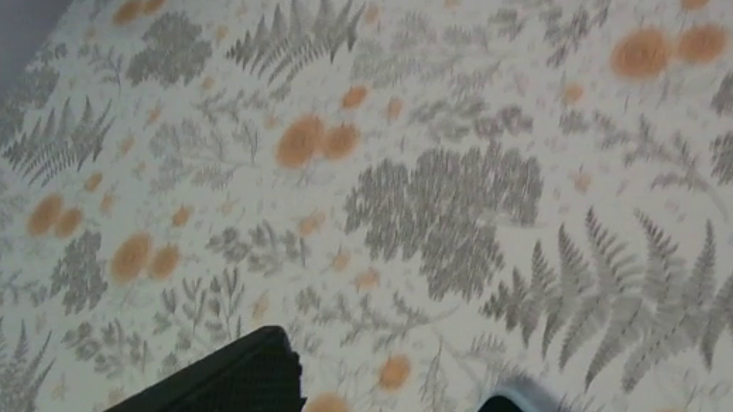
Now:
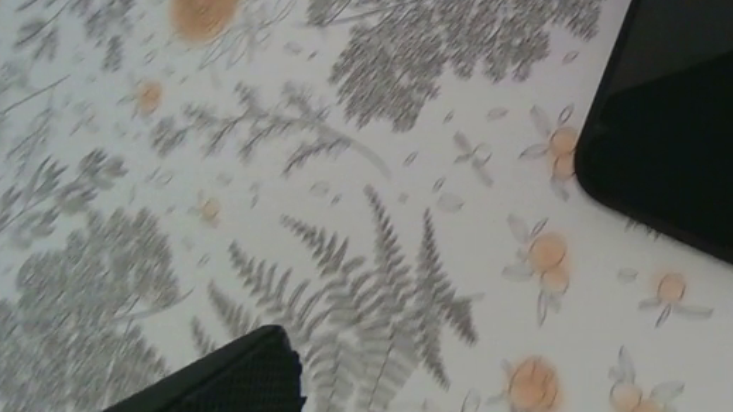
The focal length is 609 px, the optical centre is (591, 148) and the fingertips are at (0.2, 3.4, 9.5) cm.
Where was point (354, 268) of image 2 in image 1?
[675, 264]
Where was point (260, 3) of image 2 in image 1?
[680, 77]
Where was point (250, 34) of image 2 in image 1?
[664, 92]
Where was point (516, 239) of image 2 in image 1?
out of view
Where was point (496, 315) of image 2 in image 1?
out of view
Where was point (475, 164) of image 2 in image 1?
out of view
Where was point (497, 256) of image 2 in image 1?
out of view
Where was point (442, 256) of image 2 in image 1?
out of view
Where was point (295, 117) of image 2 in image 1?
[674, 155]
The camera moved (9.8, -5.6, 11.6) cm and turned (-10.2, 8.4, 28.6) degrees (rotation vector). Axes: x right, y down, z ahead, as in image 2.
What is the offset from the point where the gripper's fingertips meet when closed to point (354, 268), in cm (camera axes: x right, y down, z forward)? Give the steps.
Match in image 1: (675, 264)
Lens distortion: small
With the camera's turn undone = (675, 264) rotated by (10.2, -8.4, -28.6) degrees = (606, 126)
Shift in x = 606 − 354 = 252 px
Pixels from centre = 606 − 591 = 15 px
Depth = (focal length × move right − pixels from centre × move ahead) / shift = (609 × 9.8 − 15 × 11.6) / 252 = (5968.2 − 174) / 252 = 5794.2 / 252 = 23.0 cm
Right of the camera = (x − centre x) × depth / focal length = (354 − 591) × 23.0 / 609 = -9.0 cm
Down from the camera = (y − centre y) × depth / focal length = (268 − 148) × 23.0 / 609 = 4.5 cm
From the fingertips = (right, down, depth) − fingertips = (-9.0, 4.5, 23.0) − (0.2, 3.4, 9.5) = (-9.2, 1.1, 13.5) cm
Would closing now pinch that exact spot? no
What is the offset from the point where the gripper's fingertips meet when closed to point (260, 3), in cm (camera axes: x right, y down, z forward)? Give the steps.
Match in image 1: (680, 77)
Lens distortion: small
With the camera's turn undone = (680, 77) rotated by (10.2, -8.4, -28.6) degrees = (522, -45)
Shift in x = 522 − 260 = 262 px
Pixels from centre = 522 − 591 = -69 px
Depth = (focal length × move right − pixels from centre × move ahead) / shift = (609 × 9.8 − (-69) × 11.6) / 262 = (5968.2 − (-800.4)) / 262 = 6768.6 / 262 = 25.8 cm
Right of the camera ≈ -14.2 cm
Down from the camera ≈ -6.2 cm
From the fingertips = (right, down, depth) − fingertips = (-14.2, -6.2, 25.8) − (0.2, 3.4, 9.5) = (-14.4, -9.6, 16.3) cm
Would closing now pinch that exact spot? no
